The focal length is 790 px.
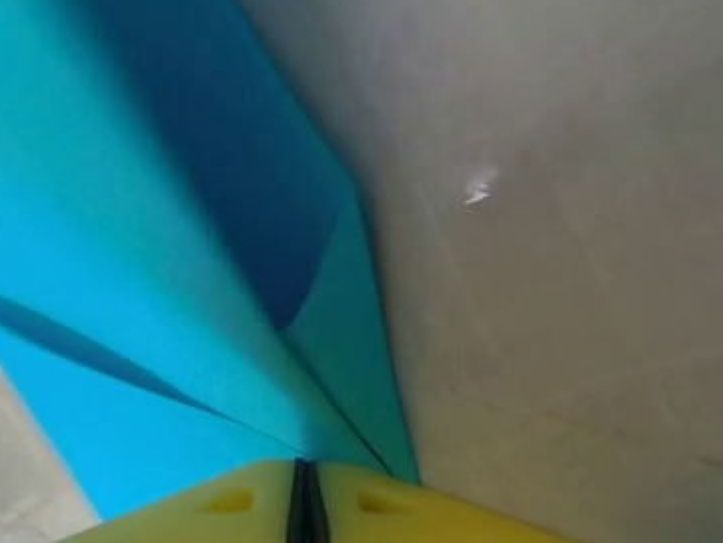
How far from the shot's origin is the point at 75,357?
121 millimetres

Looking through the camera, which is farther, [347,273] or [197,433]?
[197,433]

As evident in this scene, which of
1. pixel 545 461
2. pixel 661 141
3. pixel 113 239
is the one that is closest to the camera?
pixel 661 141

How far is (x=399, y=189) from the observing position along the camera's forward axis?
66mm

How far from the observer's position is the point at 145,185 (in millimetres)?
80

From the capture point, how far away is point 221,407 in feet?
0.32

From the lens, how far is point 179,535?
0.07 metres

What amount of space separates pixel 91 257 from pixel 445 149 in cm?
5.7

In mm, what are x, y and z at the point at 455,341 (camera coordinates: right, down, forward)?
(8, 6, 70)

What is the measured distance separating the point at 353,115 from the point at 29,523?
196 mm

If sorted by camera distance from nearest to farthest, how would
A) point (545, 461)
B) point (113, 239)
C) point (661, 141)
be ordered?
point (661, 141) → point (545, 461) → point (113, 239)

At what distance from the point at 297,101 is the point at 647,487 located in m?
0.04

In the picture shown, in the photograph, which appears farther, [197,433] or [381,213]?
[197,433]

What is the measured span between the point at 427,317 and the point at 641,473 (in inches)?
0.82

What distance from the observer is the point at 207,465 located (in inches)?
4.34

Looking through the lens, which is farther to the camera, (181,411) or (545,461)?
(181,411)

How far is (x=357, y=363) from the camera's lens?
0.249ft

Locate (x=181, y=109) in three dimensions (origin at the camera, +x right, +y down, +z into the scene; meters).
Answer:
(-0.017, -0.015, 0.072)

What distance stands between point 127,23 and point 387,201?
30 mm

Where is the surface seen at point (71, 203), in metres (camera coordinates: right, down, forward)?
(-0.036, -0.008, 0.095)

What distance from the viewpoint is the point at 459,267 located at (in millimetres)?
66

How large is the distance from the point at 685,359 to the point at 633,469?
0.01 meters

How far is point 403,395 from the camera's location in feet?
0.26
